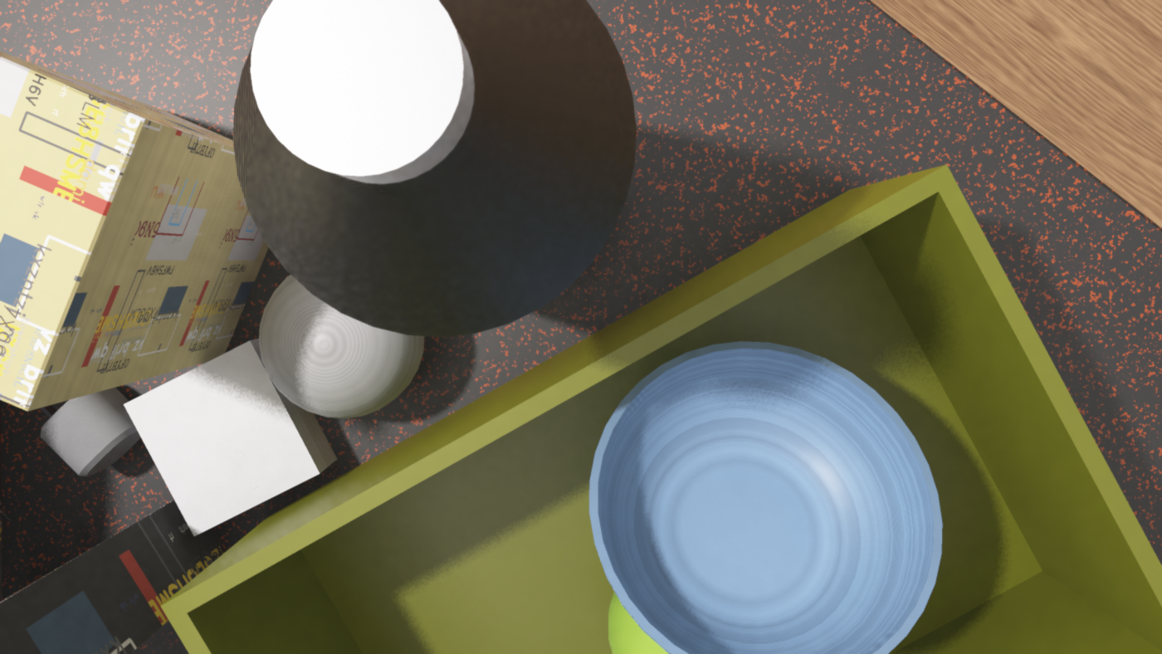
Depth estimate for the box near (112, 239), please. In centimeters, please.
Approximately 30.2 cm
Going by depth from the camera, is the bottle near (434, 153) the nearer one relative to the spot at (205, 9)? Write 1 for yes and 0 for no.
1
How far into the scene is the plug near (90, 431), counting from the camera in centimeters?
Approximately 42.7 cm
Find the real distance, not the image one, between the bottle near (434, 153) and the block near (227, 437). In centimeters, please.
Approximately 31.4 cm
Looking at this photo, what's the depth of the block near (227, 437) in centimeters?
Approximately 43.0 cm
